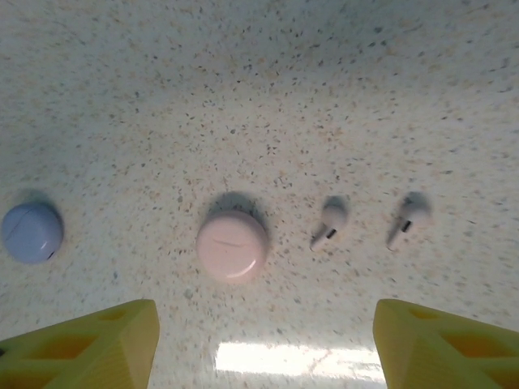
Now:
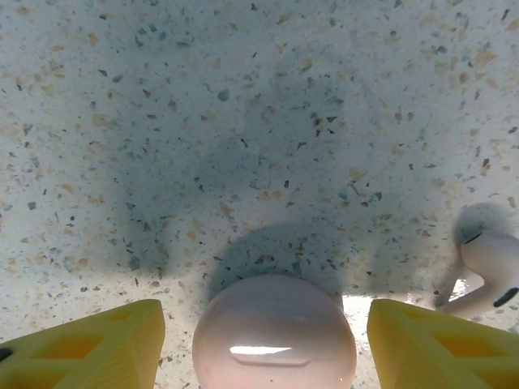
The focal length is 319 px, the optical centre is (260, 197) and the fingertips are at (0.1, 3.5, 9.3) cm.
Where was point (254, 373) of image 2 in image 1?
[219, 246]
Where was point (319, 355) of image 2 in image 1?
[247, 242]
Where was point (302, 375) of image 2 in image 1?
[239, 251]
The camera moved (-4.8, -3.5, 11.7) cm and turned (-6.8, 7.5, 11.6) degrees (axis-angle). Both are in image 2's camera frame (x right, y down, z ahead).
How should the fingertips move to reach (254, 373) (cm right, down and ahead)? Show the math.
Same point in image 1: (219, 246)
Lens distortion: small
Corrected for the turn = (219, 246) rotated by (6.8, -7.5, -11.6) degrees = (184, 220)
Parallax in y = 220 - 373 = -153 px
Pixels from centre = 220 - 197 = 23 px
Depth = (focal length * move down - pixels from centre * move ahead) / parallax = (319 * (-3.5) - 23 * 11.7) / (-153) = (-1116.5 - 269.1) / (-153) = -1385.6 / (-153) = 9.1 cm
Right of the camera = (x - centre x) * depth / focal length = (254 - 260) * 9.1 / 319 = -0.2 cm
Down from the camera = (y - centre y) * depth / focal length = (373 - 197) * 9.1 / 319 = 5.0 cm
Offset = (right, down, depth) - fingertips = (-0.2, 5.0, 9.1) - (0.1, 3.5, 9.3) = (-0.3, 1.5, -0.2) cm
Would closing now pinch that exact spot? maybe
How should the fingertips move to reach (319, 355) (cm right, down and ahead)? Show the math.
Same point in image 1: (247, 242)
Lens distortion: small
Corrected for the turn = (247, 242) rotated by (6.8, -7.5, -11.6) degrees = (211, 210)
Parallax in y = 210 - 355 = -145 px
Pixels from centre = 210 - 197 = 13 px
Depth = (focal length * move down - pixels from centre * move ahead) / parallax = (319 * (-3.5) - 13 * 11.7) / (-145) = (-1116.5 - 152.1) / (-145) = -1268.6 / (-145) = 8.7 cm
Right of the camera = (x - centre x) * depth / focal length = (319 - 260) * 8.7 / 319 = 1.6 cm
Down from the camera = (y - centre y) * depth / focal length = (355 - 197) * 8.7 / 319 = 4.3 cm
Offset = (right, down, depth) - fingertips = (1.6, 4.3, 8.7) - (0.1, 3.5, 9.3) = (1.5, 0.8, -0.6) cm
Would closing now pinch that exact spot? yes
